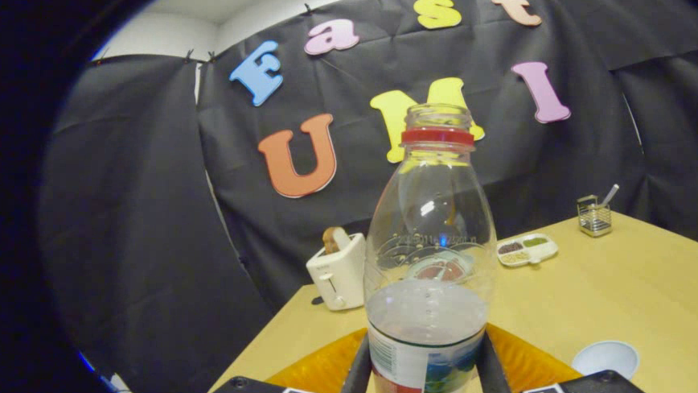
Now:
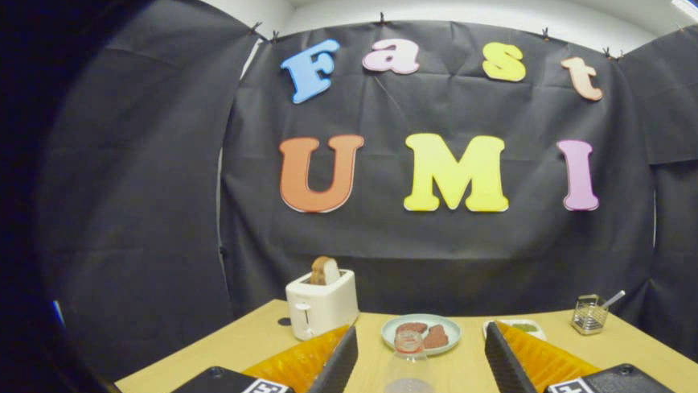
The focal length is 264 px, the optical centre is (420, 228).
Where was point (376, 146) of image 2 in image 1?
[345, 117]
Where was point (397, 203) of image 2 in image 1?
[381, 160]
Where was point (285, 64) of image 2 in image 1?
[232, 76]
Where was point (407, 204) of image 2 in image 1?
[390, 158]
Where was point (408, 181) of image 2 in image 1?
[385, 138]
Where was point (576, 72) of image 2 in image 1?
[509, 5]
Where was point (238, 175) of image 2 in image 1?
[230, 188]
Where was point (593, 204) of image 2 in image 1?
[565, 113]
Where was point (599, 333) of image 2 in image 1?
[609, 233]
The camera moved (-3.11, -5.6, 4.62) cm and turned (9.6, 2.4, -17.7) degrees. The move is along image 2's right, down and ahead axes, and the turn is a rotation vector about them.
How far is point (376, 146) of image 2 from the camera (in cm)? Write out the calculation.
Same point in image 1: (345, 117)
Lens distortion: too large to triangulate
Depth: about 85.1 cm
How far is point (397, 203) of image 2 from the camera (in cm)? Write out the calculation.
Same point in image 1: (381, 160)
Lens distortion: too large to triangulate
Depth: about 83.0 cm
